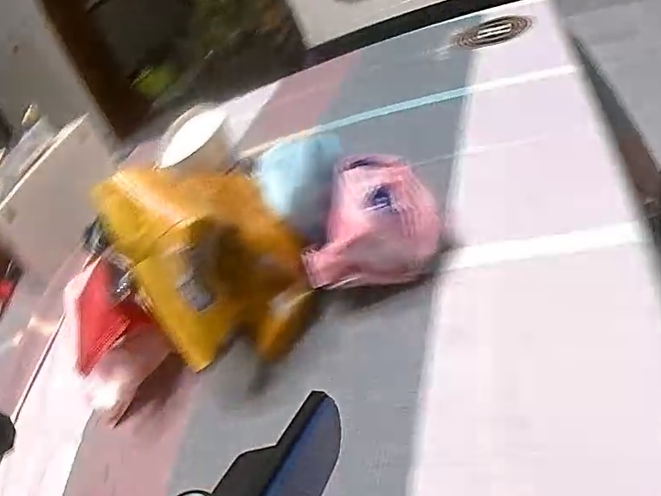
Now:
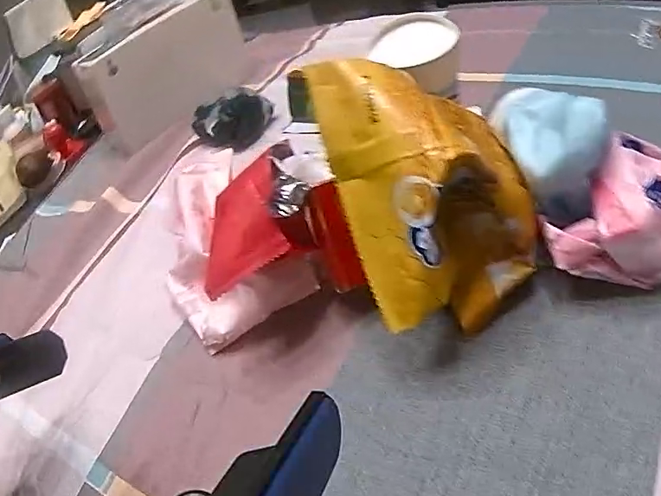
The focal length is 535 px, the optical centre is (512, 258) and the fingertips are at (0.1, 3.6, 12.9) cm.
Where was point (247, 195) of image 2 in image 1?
[96, 292]
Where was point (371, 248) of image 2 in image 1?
[168, 309]
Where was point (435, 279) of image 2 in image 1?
[208, 321]
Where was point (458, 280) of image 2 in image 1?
[246, 316]
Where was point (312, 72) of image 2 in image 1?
[100, 189]
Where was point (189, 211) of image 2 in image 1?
[74, 317]
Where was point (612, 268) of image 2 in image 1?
[368, 273]
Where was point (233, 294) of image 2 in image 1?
[113, 373]
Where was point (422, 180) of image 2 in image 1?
[176, 248]
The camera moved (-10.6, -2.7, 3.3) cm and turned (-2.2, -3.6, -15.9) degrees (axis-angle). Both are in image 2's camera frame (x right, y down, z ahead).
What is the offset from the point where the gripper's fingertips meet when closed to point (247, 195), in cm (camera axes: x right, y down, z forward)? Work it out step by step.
Match in image 1: (96, 292)
Lens distortion: too large to triangulate
Depth by eye ≈ 22.8 cm
Right of the camera ≈ -12.5 cm
Down from the camera ≈ -3.0 cm
Offset = (right, down, depth) - fingertips = (-12.5, -3.0, 22.8) - (0.1, 3.6, 12.9) = (-12.6, -6.6, 9.9) cm
Between the fingers? no
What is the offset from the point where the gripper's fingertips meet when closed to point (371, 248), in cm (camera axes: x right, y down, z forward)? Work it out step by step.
Match in image 1: (168, 309)
Lens distortion: too large to triangulate
Depth by eye ≈ 20.6 cm
Right of the camera ≈ -5.6 cm
Down from the camera ≈ -0.4 cm
Offset = (right, down, depth) - fingertips = (-5.6, -0.4, 20.6) - (0.1, 3.6, 12.9) = (-5.7, -4.0, 7.7) cm
Between the fingers? no
